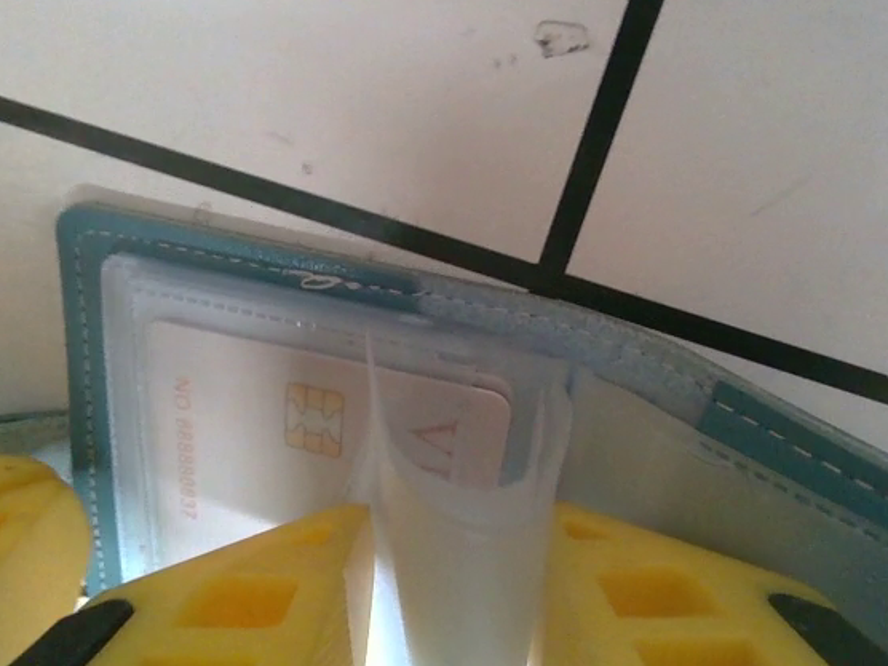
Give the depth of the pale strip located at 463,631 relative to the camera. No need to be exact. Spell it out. ten centimetres
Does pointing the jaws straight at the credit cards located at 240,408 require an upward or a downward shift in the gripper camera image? up
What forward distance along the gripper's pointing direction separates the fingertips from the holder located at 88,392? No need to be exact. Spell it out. two centimetres
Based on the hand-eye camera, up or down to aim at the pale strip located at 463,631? down
